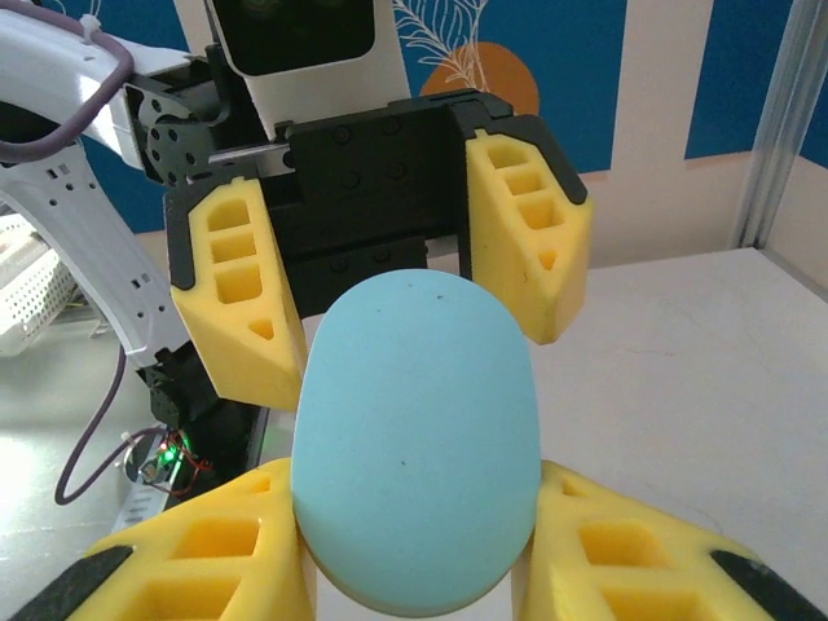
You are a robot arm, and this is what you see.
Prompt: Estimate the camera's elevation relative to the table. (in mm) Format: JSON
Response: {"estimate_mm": 419}

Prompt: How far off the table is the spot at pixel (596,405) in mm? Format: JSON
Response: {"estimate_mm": 0}

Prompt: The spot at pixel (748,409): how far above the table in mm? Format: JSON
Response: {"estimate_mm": 0}

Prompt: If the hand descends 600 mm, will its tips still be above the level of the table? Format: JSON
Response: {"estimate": false}

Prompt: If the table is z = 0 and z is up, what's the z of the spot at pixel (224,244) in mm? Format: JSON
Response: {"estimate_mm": 364}

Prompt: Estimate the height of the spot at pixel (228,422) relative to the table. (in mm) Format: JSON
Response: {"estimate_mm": 54}

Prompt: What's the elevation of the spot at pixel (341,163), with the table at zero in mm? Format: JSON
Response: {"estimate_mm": 365}

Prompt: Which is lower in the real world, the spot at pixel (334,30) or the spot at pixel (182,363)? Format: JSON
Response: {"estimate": "spot at pixel (182,363)"}

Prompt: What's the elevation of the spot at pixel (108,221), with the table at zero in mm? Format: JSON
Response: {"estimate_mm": 269}

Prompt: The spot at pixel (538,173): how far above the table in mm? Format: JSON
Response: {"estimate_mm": 365}

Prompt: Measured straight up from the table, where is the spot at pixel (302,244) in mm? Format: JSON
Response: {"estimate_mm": 340}

